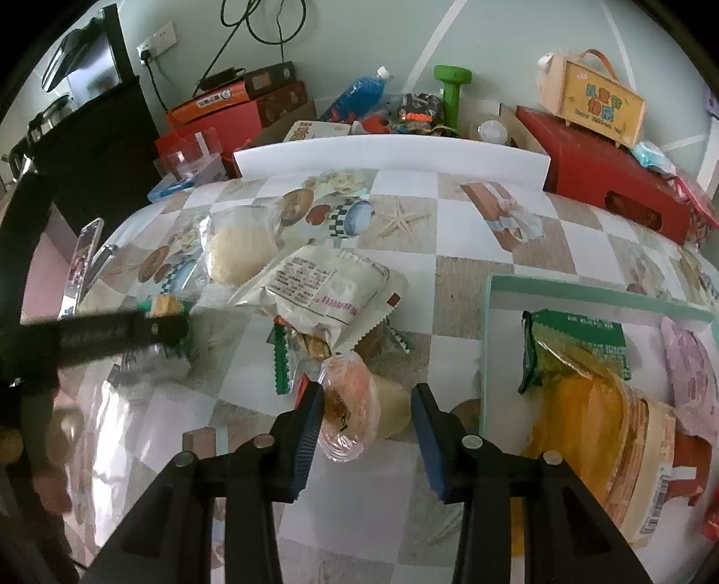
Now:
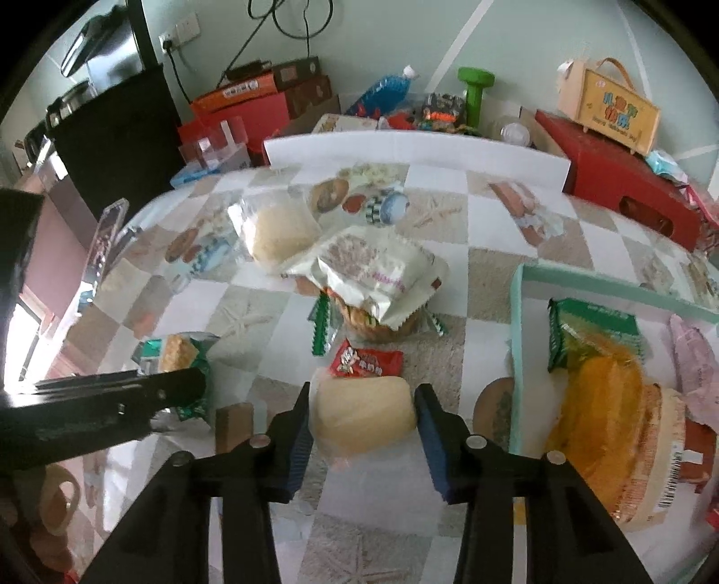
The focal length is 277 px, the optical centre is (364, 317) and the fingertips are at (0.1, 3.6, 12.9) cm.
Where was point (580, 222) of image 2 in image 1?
[561, 222]
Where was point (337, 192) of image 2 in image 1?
[301, 204]
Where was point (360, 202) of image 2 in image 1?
[324, 213]
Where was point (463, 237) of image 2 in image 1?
[430, 246]
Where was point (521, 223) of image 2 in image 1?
[495, 227]
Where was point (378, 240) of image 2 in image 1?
[327, 260]
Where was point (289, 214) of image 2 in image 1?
[245, 236]
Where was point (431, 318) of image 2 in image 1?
[394, 336]
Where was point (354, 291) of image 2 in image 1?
[303, 319]
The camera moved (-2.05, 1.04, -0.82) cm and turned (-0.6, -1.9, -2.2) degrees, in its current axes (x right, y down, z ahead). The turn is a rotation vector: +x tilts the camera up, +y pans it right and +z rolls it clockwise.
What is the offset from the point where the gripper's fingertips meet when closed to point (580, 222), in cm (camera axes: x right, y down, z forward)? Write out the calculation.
In image 1: (561, 222)
Lens distortion: too large to triangulate
Depth by eye ≈ 20.4 cm
Right of the camera ≈ 21.8 cm
Down from the camera ≈ -9.5 cm
Offset = (right, down, depth) - fingertips = (21.8, -9.5, 20.4) - (0.1, 3.6, 12.9) = (21.7, -13.1, 7.5) cm
Between the fingers? no
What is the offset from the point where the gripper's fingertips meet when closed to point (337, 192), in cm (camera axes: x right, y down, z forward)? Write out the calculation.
In image 1: (301, 204)
Lens distortion: too large to triangulate
Depth by eye ≈ 25.1 cm
Right of the camera ≈ -2.7 cm
Down from the camera ≈ -12.1 cm
Offset = (right, down, depth) - fingertips = (-2.7, -12.1, 25.1) - (0.1, 3.6, 12.9) = (-2.8, -15.7, 12.2) cm
Between the fingers? no
